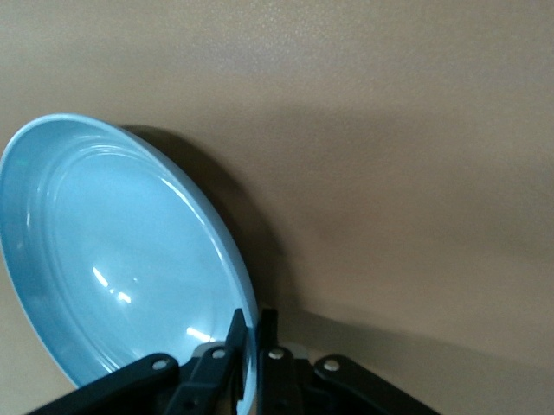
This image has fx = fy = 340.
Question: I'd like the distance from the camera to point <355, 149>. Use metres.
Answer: around 0.124 m

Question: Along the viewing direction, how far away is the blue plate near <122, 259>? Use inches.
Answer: around 7.6 in

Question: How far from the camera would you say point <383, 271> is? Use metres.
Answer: around 0.133 m

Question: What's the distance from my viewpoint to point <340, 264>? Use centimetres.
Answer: around 14.0 cm

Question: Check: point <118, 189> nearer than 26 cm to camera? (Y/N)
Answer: Y

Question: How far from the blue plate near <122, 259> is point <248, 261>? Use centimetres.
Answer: around 8.2 cm

